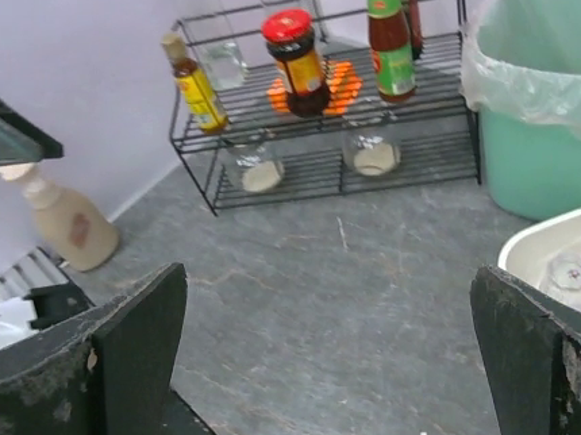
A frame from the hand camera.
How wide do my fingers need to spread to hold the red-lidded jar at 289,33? ~5.3 cm
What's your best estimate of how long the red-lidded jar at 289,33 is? ~14.4 cm
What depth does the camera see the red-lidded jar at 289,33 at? ~65.2 cm
